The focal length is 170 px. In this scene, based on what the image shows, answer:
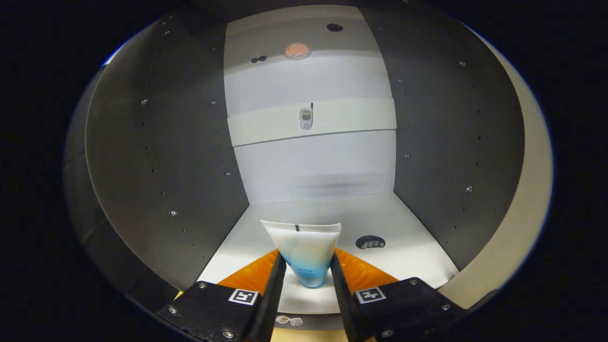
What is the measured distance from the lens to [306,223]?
30.7 cm

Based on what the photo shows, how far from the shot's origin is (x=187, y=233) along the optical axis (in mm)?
187

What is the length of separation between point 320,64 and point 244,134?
0.229 m

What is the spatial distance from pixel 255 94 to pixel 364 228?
1.197ft

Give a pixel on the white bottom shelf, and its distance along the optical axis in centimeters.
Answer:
[402, 227], 24.4 centimeters

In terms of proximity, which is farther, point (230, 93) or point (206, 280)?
point (230, 93)

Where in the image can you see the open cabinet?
(167,156)

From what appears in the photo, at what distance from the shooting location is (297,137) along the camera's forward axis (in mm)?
336

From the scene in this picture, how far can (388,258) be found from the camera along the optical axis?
18.9cm

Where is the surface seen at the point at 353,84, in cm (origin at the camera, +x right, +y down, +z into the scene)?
(9.7, -19.9, 28.2)

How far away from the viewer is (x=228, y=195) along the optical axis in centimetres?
31.9

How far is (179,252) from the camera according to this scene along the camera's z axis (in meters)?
0.156

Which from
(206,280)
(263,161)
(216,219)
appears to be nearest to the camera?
(206,280)

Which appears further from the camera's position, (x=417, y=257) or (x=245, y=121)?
(x=245, y=121)

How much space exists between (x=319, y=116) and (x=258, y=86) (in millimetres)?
146

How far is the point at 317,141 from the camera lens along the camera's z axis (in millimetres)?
335

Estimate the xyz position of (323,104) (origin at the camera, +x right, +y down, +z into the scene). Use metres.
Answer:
(0.037, -0.150, 0.304)

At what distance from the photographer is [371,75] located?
0.270 metres

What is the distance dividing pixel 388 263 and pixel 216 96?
1.497ft
